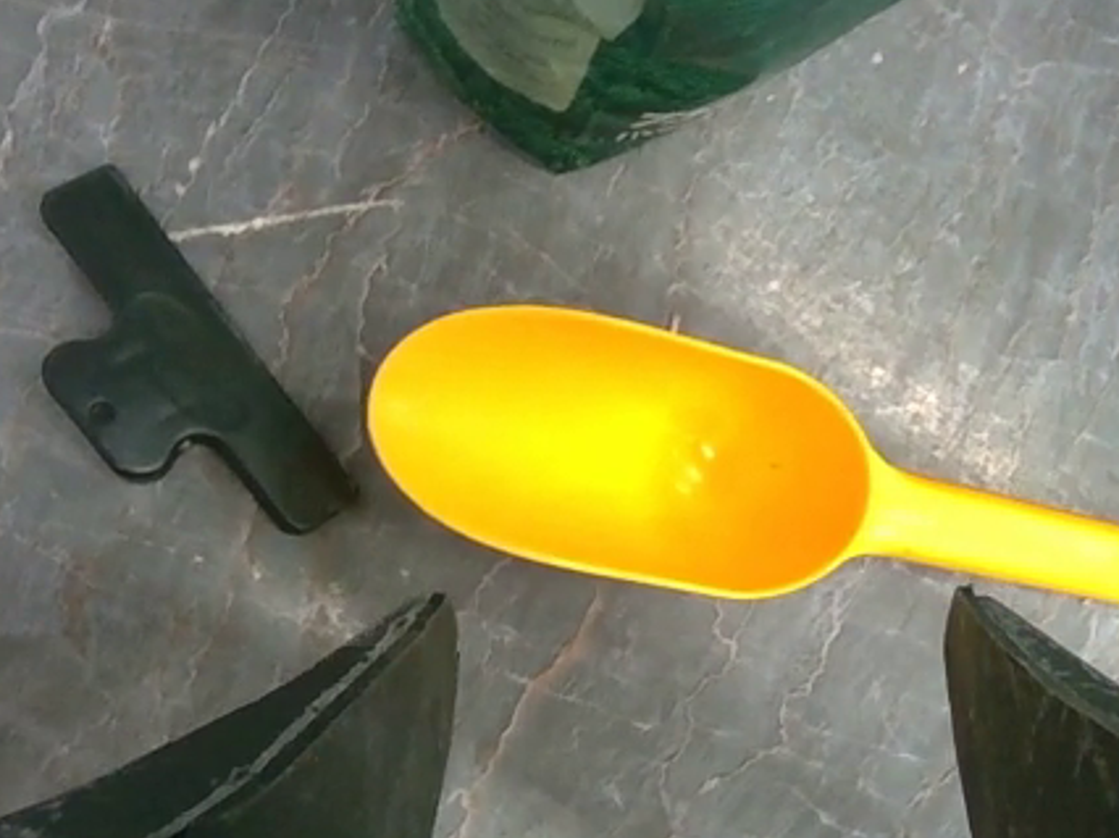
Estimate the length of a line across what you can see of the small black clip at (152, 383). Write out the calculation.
Actual size ≈ 4.3 cm
Endpoints: (85, 435), (232, 324)
Size in the image = √((232 − 85)² + (435 − 324)²) = 184 px
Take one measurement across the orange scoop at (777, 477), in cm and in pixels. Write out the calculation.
Actual size ≈ 5.7 cm
Endpoints: (752, 597), (800, 371)
Size in the image = √((800 − 752)² + (597 − 371)²) = 231 px
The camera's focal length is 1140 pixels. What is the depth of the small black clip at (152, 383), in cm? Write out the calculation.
Distance = focal length × actual size / size in the image = 1140 × 4.3 / 184 = 26.6 cm
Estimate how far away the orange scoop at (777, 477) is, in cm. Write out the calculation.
Distance = focal length × actual size / size in the image = 1140 × 5.7 / 231 = 28.1 cm
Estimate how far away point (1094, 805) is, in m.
0.092
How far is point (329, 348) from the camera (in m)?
0.293
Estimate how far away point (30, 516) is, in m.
0.280
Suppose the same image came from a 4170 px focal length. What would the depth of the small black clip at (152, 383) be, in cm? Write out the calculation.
Distance = focal length × actual size / size in the image = 4170 × 4.3 / 184 = 97.5 cm
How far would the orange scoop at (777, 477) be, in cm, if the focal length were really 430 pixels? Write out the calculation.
Distance = focal length × actual size / size in the image = 430 × 5.7 / 231 = 10.6 cm
